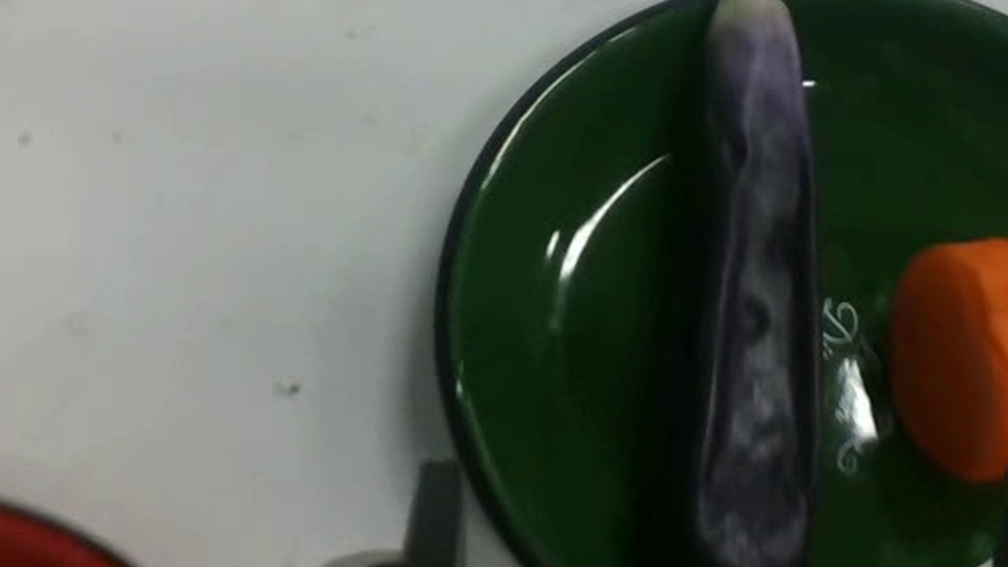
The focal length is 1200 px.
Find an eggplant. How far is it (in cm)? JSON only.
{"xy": [756, 321], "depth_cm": 31.3}
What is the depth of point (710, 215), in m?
0.332
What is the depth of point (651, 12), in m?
0.362
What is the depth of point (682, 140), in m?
0.374
